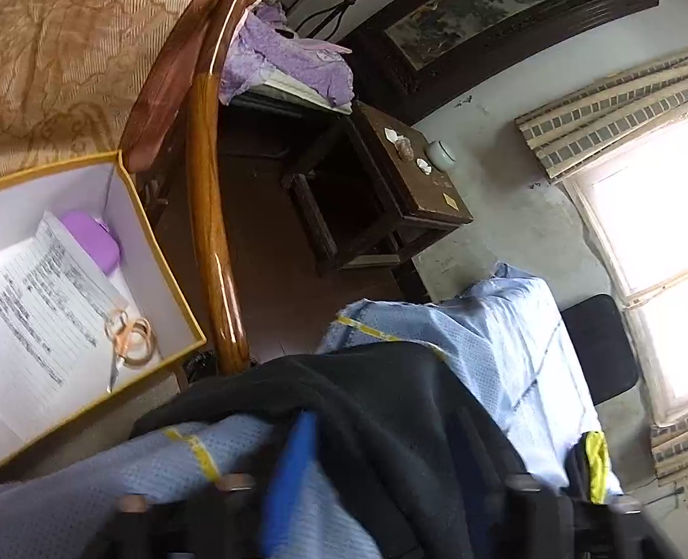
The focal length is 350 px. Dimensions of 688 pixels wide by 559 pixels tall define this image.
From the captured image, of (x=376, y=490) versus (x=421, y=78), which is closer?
(x=376, y=490)

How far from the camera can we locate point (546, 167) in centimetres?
101.3

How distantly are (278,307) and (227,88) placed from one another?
722 mm

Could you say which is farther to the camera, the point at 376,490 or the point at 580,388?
the point at 580,388

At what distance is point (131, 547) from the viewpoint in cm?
4.7

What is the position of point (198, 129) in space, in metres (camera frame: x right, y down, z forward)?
(-0.159, -0.164, 0.332)

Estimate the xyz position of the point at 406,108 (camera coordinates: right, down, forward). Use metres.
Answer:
(0.239, -0.722, 1.327)

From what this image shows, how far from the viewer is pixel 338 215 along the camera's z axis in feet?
4.483

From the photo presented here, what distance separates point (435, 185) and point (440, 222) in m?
0.137

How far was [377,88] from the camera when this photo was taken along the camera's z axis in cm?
134.2

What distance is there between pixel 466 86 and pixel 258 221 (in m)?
1.004

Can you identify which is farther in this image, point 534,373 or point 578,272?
point 578,272

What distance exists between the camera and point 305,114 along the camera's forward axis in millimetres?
1173

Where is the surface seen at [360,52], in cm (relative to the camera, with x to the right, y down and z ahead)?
(4.4, -104.9, 137.2)

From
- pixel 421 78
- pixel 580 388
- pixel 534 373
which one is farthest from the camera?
pixel 421 78

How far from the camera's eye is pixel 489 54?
1090 mm

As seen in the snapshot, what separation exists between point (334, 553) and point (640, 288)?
141.4cm

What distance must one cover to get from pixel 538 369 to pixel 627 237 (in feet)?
3.562

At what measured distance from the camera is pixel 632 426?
38.63 inches

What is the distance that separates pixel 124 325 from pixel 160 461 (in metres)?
0.278

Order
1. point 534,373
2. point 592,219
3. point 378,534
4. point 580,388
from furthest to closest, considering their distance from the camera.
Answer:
point 592,219, point 580,388, point 534,373, point 378,534

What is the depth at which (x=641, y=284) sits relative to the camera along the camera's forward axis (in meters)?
0.974

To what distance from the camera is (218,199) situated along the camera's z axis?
1.117 ft
